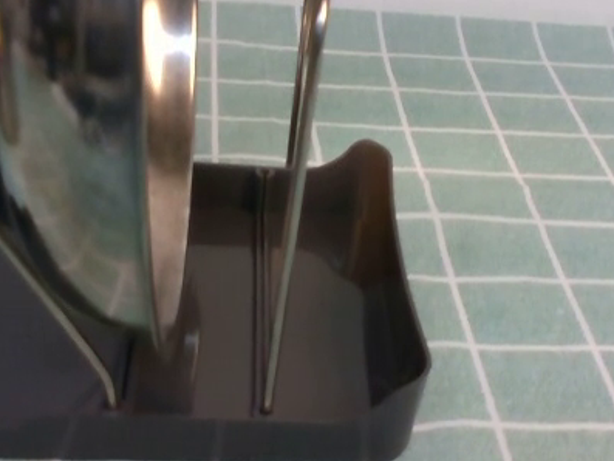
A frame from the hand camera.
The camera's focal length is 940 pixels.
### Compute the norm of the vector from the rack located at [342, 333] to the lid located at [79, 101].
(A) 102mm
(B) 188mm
B

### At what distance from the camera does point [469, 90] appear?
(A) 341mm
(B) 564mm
B

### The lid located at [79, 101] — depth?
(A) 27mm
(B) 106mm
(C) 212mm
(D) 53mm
C

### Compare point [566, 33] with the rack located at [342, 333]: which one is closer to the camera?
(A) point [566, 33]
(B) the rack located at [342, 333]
B

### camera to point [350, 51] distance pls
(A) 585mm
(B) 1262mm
A

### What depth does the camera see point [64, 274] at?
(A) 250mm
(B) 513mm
A

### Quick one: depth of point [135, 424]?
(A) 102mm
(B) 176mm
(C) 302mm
C

